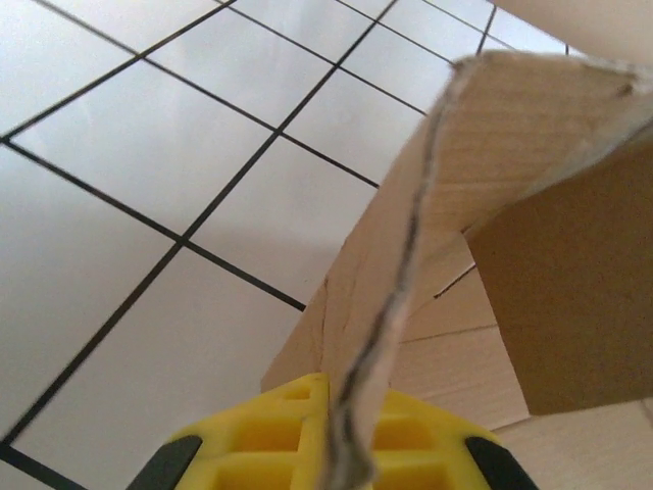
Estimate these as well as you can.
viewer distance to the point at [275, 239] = 0.208 metres
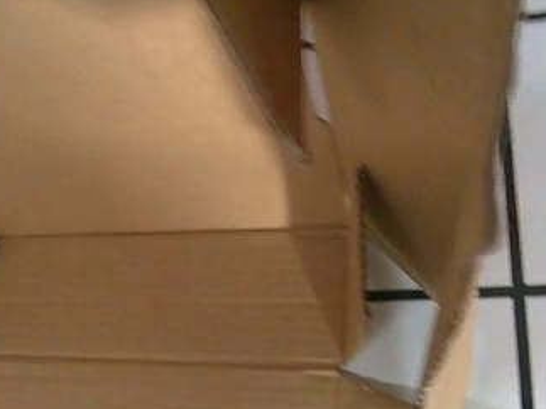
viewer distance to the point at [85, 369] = 0.229 metres
